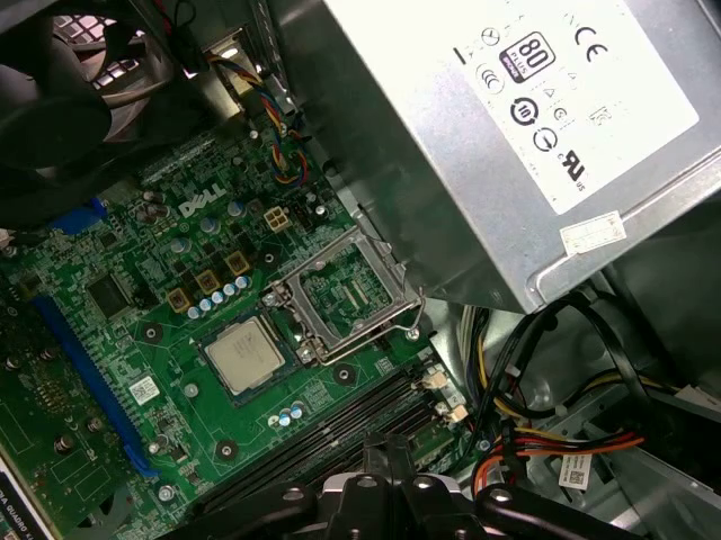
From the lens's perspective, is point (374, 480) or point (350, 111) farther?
point (350, 111)

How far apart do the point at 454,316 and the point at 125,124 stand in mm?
186

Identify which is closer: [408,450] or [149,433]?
[408,450]

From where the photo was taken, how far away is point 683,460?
0.611ft

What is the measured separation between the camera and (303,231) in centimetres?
24.3

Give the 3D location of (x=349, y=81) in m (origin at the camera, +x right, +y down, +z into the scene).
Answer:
(-0.003, -0.054, 0.124)

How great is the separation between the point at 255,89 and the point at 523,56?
0.15 meters

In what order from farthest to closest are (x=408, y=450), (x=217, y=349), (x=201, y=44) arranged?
1. (x=217, y=349)
2. (x=201, y=44)
3. (x=408, y=450)

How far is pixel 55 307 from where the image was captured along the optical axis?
23.6 centimetres

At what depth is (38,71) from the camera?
12.5cm

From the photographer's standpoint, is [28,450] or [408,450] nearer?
[408,450]

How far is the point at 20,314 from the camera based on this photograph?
0.698 feet

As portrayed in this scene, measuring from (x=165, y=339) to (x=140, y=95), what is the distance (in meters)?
0.13

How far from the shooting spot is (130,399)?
0.24 metres

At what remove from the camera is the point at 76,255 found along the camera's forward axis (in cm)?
23.8

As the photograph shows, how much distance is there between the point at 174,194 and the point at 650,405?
9.91 inches

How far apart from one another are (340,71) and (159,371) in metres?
0.19

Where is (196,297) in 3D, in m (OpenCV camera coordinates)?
(-0.088, 0.012, 0.239)

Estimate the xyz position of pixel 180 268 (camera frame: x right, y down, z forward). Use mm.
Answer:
(-97, -4, 239)

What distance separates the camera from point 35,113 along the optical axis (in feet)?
0.43

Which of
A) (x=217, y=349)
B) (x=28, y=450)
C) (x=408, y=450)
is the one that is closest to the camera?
(x=408, y=450)

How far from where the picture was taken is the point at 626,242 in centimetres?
10.5

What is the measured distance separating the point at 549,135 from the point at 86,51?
0.15m
